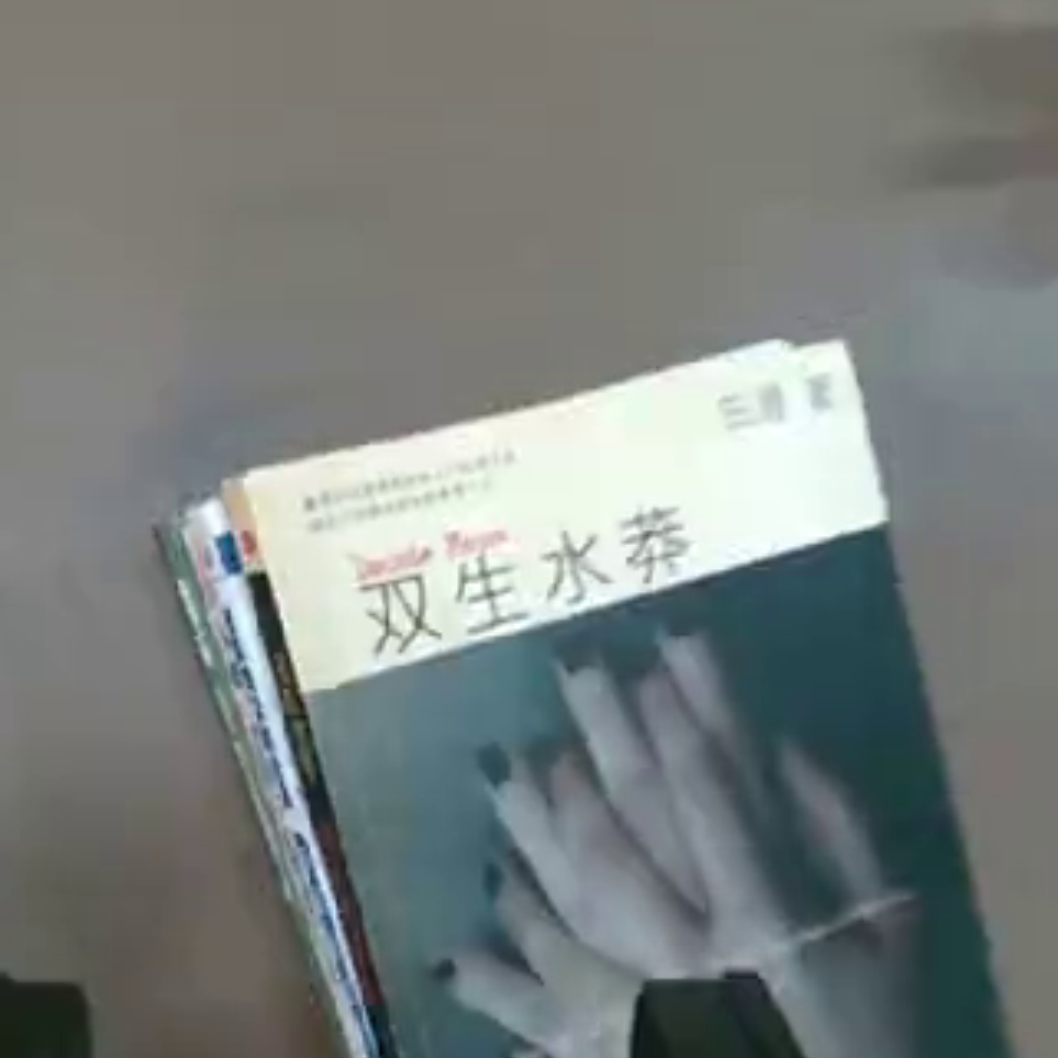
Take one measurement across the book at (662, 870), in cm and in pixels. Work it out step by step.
Real size ≈ 17.0 cm
Edge pixels: (313, 957), (947, 800)
Apparent size = √((947 − 313)² + (957 − 800)²) = 653 px
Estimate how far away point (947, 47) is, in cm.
43.9
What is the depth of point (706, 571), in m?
0.314
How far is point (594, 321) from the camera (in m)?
0.378
